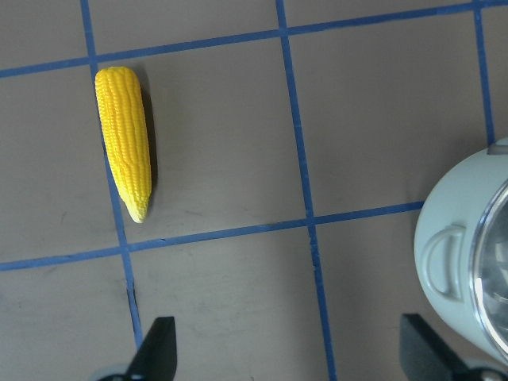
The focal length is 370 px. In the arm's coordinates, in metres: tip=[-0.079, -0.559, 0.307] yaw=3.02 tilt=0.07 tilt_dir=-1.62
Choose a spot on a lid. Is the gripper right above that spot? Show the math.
Lid: at (494, 269)
Going straight down, the gripper lands at: (267, 227)
Gap right in the picture ~ 0.221 m
Gap up in the picture ~ -0.028 m
Picture right, in the arm's axes = (cos(yaw), sin(yaw)) = (cos(3.02), sin(3.02)) = (-0.993, 0.121)
Picture up, in the arm's axes = (-sin(yaw), cos(yaw)) = (-0.121, -0.993)
Move = gap right * picture right + gap up * picture up = 0.221 * (-0.993, 0.121) + (-0.028) * (-0.121, -0.993) = (-0.216, 0.055) m
New position = tip + move = (-0.079, -0.559) + (-0.216, 0.055) = (-0.295, -0.504) m
Distance to move = sqrt((-0.216)**2 + 0.055**2) = 0.223 m
Lined up (within 0.02 m)? 0.223 >= 0.02, so no
